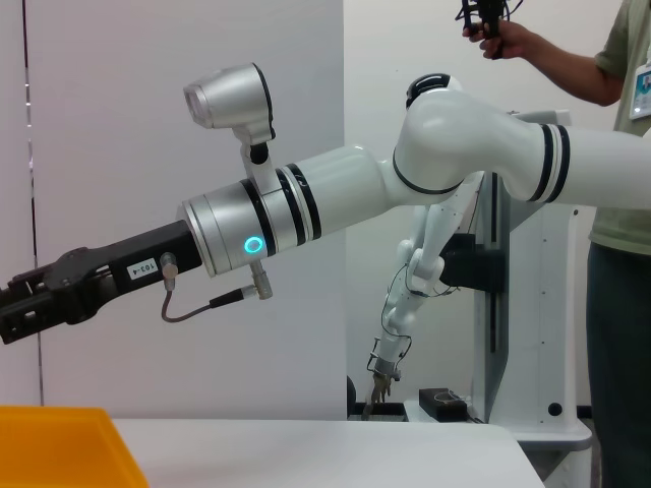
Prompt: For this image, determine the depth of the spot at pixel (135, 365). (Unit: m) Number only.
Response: 0.812

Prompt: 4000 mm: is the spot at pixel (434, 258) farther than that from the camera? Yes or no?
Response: no

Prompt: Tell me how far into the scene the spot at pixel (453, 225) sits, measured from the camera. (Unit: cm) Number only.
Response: 184.1

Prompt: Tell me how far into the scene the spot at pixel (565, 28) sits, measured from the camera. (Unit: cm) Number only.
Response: 251.6

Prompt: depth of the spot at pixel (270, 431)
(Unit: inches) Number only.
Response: 29.2

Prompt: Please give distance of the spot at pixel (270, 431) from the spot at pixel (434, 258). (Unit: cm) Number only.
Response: 120.9

